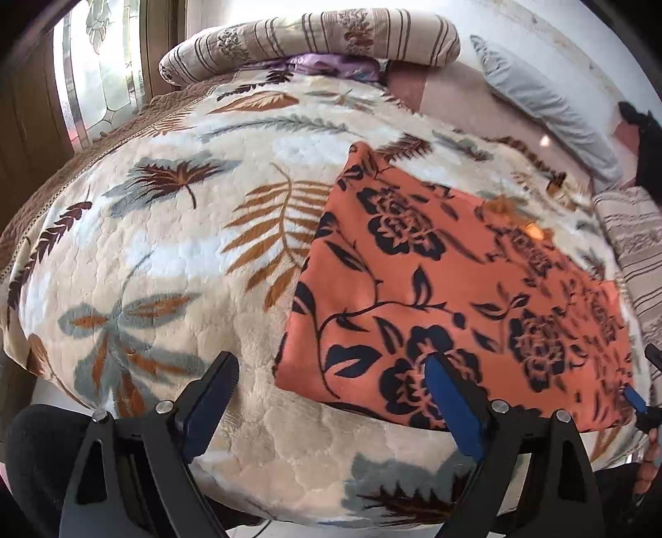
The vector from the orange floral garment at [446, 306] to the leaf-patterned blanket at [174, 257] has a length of 197 mm.
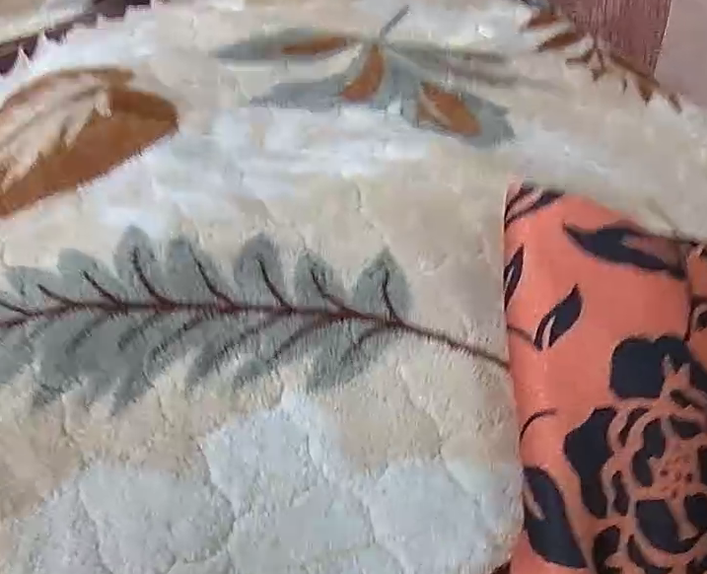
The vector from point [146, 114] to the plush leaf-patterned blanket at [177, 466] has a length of 170 mm.
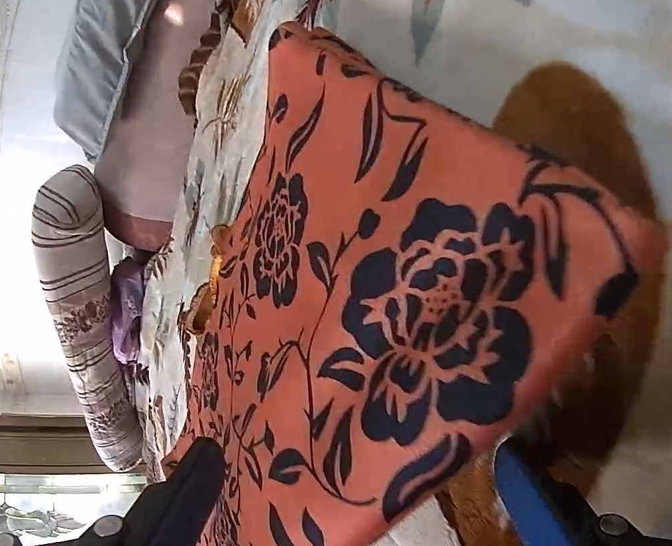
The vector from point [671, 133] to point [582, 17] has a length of 49 mm.
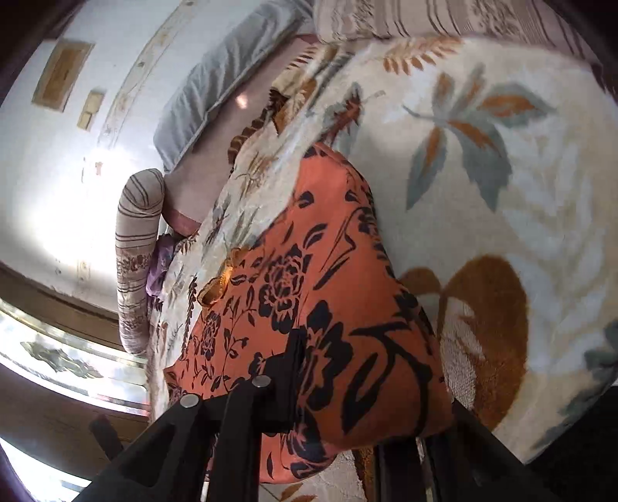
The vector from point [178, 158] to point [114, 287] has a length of 1066 mm.
